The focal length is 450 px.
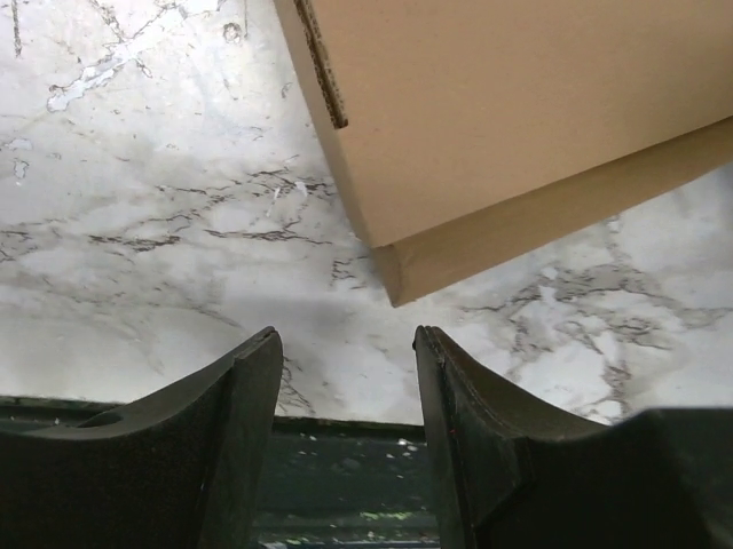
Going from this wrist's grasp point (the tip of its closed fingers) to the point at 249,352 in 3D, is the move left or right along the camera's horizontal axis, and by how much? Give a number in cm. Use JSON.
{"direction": "left", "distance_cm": 2.4}

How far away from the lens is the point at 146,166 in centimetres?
15.9

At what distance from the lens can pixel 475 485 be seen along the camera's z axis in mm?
75

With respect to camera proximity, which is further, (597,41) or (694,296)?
(694,296)

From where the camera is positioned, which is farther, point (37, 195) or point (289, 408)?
point (289, 408)

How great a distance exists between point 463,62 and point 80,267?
15.2 centimetres

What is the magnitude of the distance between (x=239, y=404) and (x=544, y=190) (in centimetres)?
14.0

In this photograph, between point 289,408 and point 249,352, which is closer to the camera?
point 249,352

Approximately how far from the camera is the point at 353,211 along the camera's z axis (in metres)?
0.161

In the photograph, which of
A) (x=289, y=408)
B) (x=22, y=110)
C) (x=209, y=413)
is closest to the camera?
(x=209, y=413)

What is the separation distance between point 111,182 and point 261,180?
0.052 meters

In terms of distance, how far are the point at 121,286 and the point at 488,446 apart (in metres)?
0.152

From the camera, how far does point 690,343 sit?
240 millimetres

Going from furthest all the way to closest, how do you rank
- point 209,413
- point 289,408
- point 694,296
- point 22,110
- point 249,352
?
point 694,296, point 289,408, point 22,110, point 249,352, point 209,413

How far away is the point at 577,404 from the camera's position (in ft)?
0.767

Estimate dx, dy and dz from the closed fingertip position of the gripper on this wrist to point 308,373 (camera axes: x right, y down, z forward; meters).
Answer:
(-0.020, 0.022, 0.046)

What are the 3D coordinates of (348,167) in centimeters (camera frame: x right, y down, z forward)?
(-0.7, -3.6, 14.2)

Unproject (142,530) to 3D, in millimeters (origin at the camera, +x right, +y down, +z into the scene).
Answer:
(-32, 35, 63)

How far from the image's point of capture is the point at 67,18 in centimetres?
14.3

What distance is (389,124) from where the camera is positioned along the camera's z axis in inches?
5.59

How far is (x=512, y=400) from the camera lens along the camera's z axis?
8.4 cm

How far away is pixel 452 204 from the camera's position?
0.502 ft

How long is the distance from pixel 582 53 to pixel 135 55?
5.93 inches

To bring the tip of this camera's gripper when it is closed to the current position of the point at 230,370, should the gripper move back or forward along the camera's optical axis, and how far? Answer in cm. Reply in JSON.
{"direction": "back", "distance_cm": 4.8}

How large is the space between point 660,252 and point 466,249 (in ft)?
0.371

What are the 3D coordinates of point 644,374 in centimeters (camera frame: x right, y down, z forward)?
(14.7, 5.1, 23.9)

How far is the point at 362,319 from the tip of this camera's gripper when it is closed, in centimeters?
4.5
